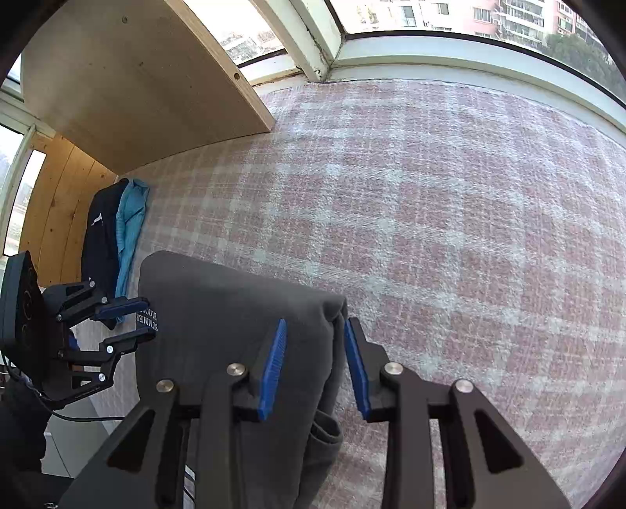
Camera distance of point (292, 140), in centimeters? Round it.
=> 18 cm.
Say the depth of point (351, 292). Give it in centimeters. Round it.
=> 14 cm.
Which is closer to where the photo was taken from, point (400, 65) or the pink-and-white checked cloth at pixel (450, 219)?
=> The pink-and-white checked cloth at pixel (450, 219).
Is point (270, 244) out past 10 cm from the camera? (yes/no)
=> Yes.
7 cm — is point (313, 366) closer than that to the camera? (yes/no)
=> No.
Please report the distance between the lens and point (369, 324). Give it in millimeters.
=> 129 mm.
